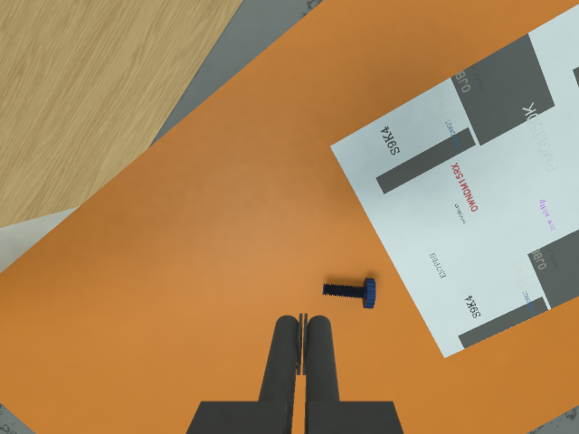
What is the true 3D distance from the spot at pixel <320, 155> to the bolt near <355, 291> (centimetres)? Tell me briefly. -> About 10.9 centimeters apart.
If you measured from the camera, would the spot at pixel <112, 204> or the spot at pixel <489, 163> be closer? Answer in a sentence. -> It's the spot at pixel <489, 163>.
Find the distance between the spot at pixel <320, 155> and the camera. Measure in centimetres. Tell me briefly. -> 24.2 centimeters, roughly.
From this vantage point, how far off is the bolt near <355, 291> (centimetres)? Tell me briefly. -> 24.9 centimeters, roughly.
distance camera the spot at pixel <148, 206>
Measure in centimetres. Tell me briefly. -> Estimated at 26.4 centimeters.
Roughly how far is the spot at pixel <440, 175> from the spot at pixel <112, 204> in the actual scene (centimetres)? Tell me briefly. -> ~25.7 centimeters
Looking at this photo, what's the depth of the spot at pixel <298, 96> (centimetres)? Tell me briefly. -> About 23.3 centimeters.
